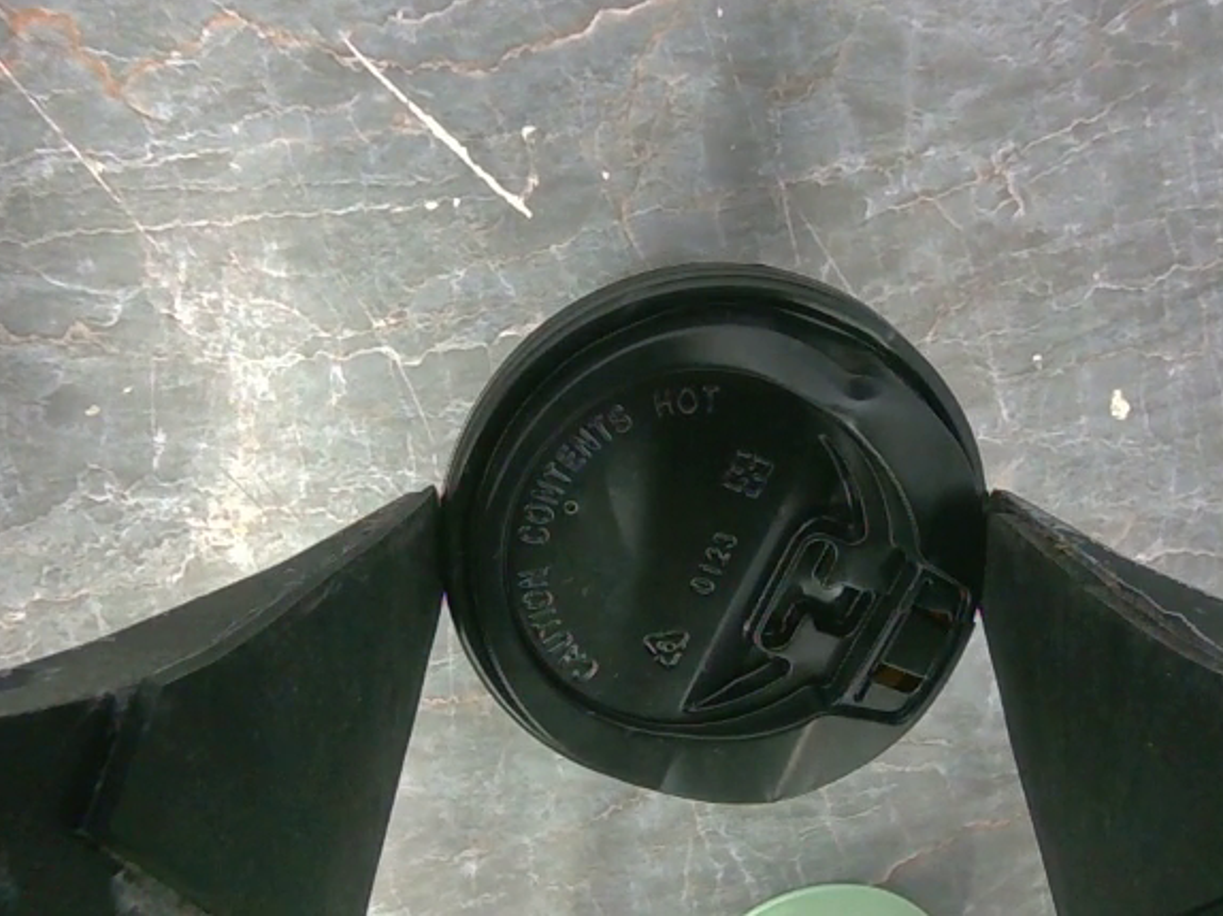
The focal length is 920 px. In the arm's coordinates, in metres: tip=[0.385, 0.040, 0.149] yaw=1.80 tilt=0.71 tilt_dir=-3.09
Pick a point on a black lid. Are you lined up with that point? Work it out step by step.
Black lid: at (716, 484)
Going straight down, the gripper lands at: (705, 511)
Gap right in the picture ≈ 0.000 m
Gap up in the picture ≈ 0.008 m
Picture right, in the arm's axes = (cos(yaw), sin(yaw)) = (cos(1.80), sin(1.80)) = (-0.227, 0.974)
Picture up, in the arm's axes = (-sin(yaw), cos(yaw)) = (-0.974, -0.227)
Move = gap right × picture right + gap up × picture up = 0.000 × (-0.227, 0.974) + 0.008 × (-0.974, -0.227) = (-0.008, -0.002) m
Target = tip + move = (0.385, 0.040) + (-0.008, -0.002) = (0.377, 0.038) m
Length of the move = √((-0.008)² + (-0.002)²) = 0.008 m
Lined up (within 0.02 m)? 0.008 < 0.02, so yes
